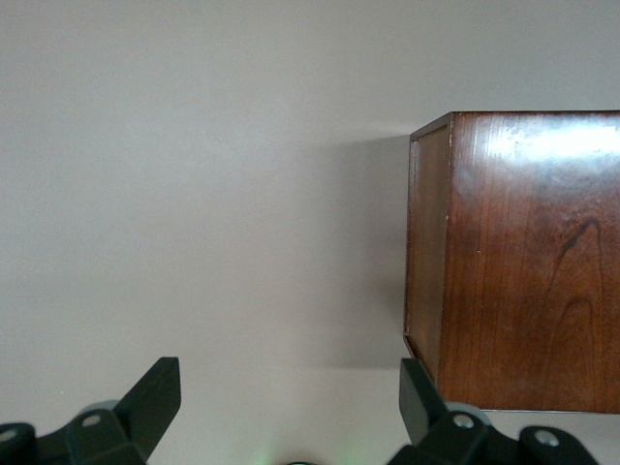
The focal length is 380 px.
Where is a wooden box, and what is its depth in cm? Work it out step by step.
Position in the image: (513, 262)
Edges: (511, 111), (511, 408)
Size in the image = 408 − 111 = 297 px
Real size ≈ 33.9 cm
Depth = focal length × real size / size in the image = 380 × 33.9 / 297 = 43.4 cm
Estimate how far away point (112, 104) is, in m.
0.620
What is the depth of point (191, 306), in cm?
66.3
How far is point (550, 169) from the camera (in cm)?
40.1
